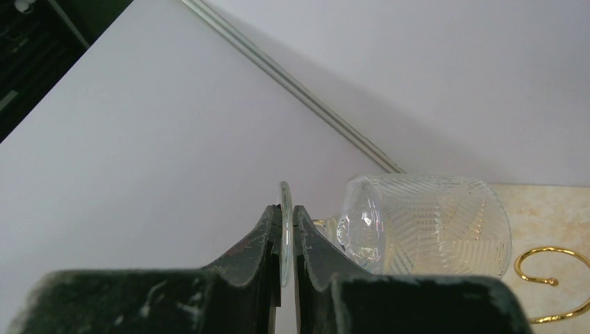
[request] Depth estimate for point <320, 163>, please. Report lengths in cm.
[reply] 87.7 centimetres
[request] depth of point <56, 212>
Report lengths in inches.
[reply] 26.0 inches
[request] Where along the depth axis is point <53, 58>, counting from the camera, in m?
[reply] 2.321 metres
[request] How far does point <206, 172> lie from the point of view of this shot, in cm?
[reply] 77.1 centimetres
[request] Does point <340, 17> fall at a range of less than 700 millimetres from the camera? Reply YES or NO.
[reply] YES
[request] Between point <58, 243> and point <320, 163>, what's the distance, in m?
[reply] 0.663 metres
